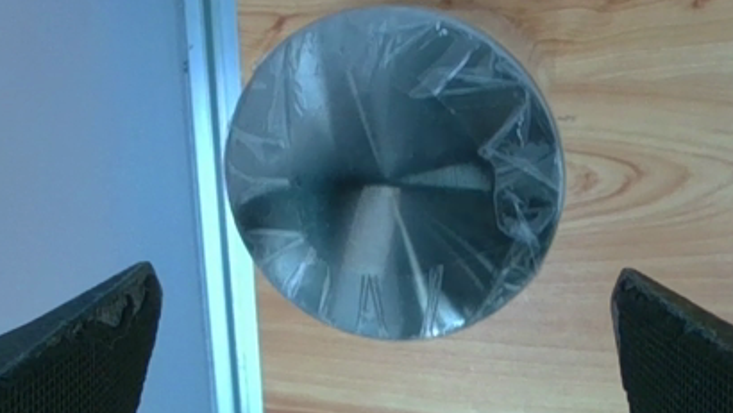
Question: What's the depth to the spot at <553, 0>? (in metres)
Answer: 0.281 metres

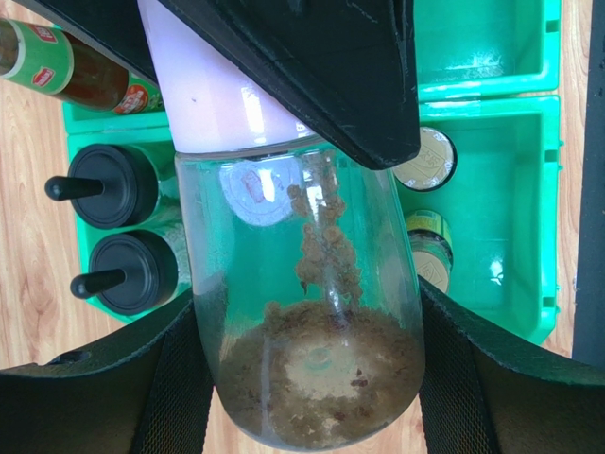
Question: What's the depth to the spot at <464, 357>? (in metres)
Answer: 0.087 metres

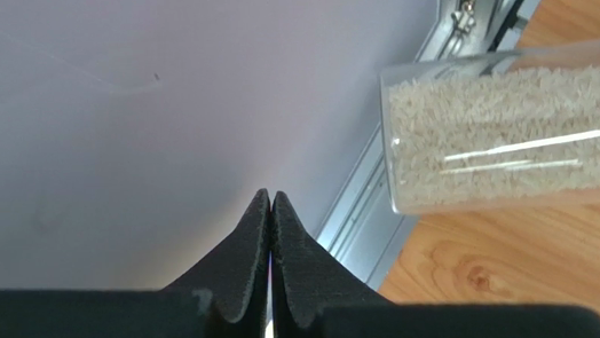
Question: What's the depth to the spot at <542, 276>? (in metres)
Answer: 0.230 metres

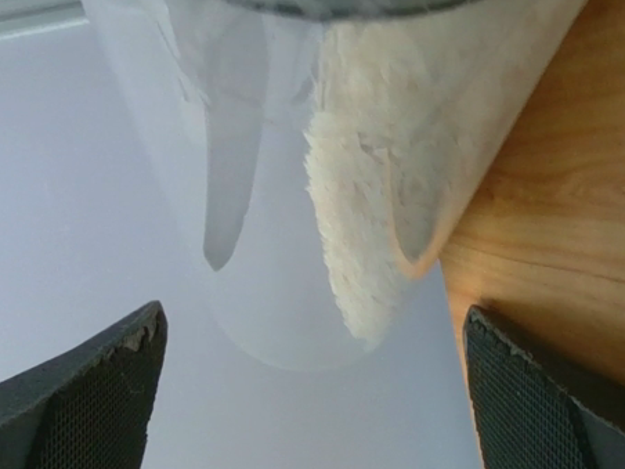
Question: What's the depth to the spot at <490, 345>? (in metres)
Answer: 0.122 metres

